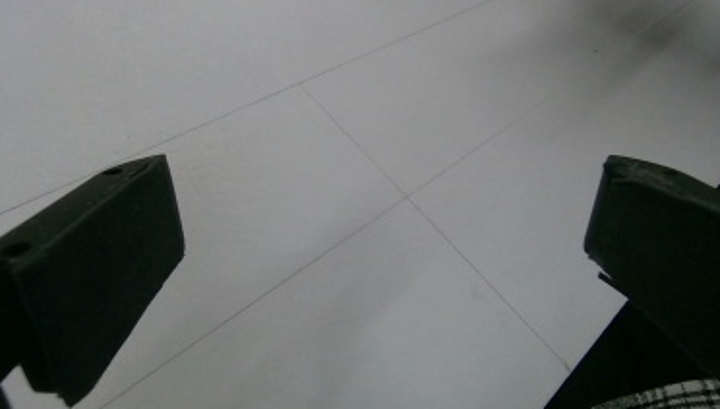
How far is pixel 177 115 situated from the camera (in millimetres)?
215

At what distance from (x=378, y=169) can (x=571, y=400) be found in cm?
13.7

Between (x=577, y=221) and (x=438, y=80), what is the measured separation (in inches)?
4.63

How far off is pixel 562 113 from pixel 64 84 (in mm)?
288

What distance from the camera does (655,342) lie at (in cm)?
19.9

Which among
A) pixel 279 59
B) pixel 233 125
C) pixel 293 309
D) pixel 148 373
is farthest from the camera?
pixel 279 59

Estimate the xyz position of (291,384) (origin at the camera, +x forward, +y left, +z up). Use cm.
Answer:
(16.0, 2.6, -6.9)

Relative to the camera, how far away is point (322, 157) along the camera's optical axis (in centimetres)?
21.9

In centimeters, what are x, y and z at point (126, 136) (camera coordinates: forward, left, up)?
(20.2, 11.4, 3.3)

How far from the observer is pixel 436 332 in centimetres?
18.2

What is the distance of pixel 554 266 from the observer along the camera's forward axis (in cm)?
21.2

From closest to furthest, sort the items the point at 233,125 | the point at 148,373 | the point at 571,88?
the point at 148,373
the point at 233,125
the point at 571,88

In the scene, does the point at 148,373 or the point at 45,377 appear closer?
the point at 45,377

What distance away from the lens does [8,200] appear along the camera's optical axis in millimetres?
175

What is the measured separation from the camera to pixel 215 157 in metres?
0.21

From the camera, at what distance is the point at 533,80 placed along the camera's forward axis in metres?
0.28

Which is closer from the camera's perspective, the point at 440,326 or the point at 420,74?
the point at 440,326

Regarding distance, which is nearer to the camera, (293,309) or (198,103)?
(293,309)

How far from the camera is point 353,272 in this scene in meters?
0.19

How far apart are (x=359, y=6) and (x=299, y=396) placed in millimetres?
249

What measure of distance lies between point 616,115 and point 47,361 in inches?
12.67

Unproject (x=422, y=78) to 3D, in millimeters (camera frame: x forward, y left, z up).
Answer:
(265, -39, 79)

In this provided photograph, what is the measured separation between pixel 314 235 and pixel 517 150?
0.440ft
